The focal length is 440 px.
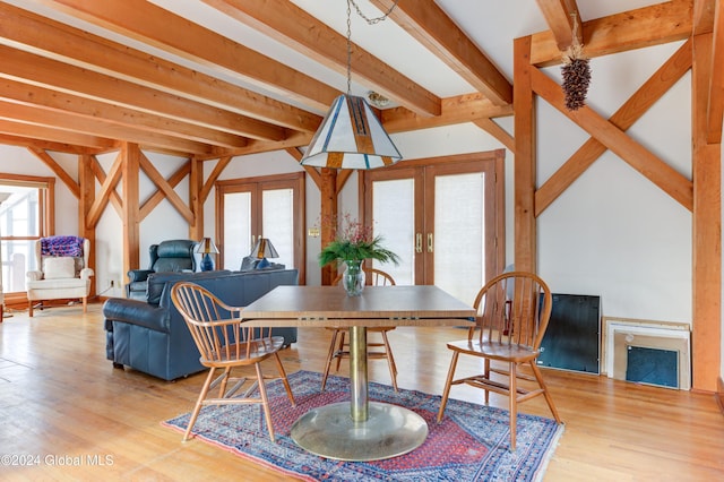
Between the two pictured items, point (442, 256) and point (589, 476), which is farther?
point (442, 256)

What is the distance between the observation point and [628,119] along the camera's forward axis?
11.6ft

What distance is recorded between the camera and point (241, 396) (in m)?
3.17

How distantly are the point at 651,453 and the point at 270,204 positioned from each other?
6.28 metres

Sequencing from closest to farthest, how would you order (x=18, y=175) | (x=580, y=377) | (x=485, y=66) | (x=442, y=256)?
(x=580, y=377)
(x=485, y=66)
(x=442, y=256)
(x=18, y=175)

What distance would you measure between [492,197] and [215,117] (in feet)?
12.4

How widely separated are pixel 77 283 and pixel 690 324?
7.74 metres

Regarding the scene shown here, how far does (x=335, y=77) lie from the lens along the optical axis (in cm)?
470

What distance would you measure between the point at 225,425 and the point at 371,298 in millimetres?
1215

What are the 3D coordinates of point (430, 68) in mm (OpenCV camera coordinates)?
(703, -1771, 4473)

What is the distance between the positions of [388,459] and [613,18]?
3.68 metres

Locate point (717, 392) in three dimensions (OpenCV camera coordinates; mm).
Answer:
(2556, 1085, 3129)

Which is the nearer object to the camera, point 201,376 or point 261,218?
point 201,376

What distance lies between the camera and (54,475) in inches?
85.0

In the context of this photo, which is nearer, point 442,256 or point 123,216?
point 442,256

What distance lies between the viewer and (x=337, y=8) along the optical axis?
3184 millimetres

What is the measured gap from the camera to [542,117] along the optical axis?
394 cm

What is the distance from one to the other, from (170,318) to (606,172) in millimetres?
3785

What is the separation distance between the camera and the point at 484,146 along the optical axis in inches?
215

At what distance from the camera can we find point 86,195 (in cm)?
790

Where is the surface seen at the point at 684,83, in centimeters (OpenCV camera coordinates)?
(250, -122, 338)

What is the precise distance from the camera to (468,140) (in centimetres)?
558

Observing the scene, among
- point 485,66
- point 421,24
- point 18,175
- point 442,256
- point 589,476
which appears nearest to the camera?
point 589,476
